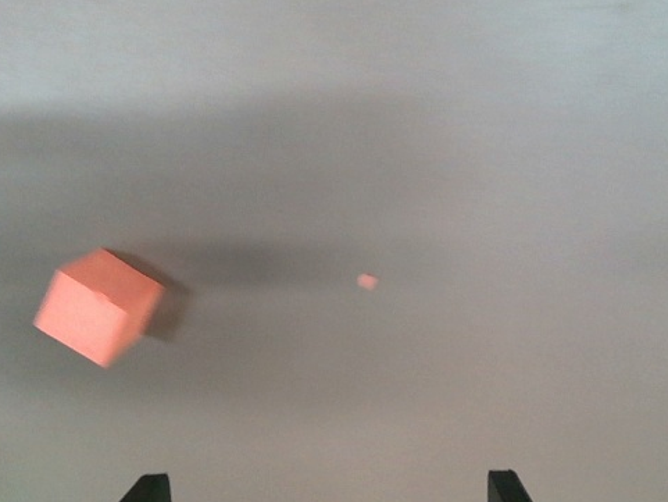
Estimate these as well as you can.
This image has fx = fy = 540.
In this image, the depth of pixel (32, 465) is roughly 578 mm.
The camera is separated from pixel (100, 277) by 452 mm.
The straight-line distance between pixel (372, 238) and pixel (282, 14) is 175 mm.
